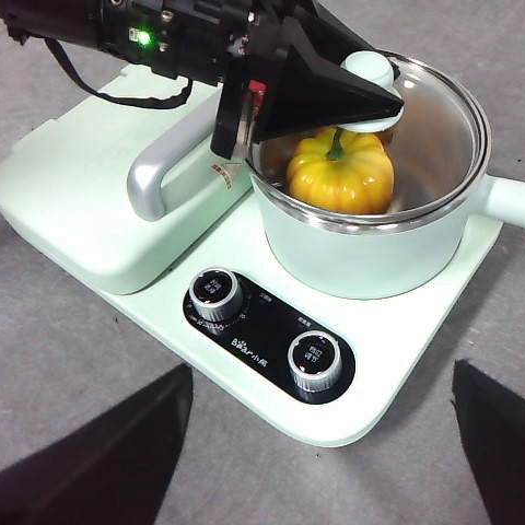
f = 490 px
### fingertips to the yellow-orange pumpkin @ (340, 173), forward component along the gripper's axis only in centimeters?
24.3cm from the fingertips.

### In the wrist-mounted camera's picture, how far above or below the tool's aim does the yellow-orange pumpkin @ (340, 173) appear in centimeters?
You need 0.4cm up.

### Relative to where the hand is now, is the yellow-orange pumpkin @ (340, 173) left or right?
Hmm, right.

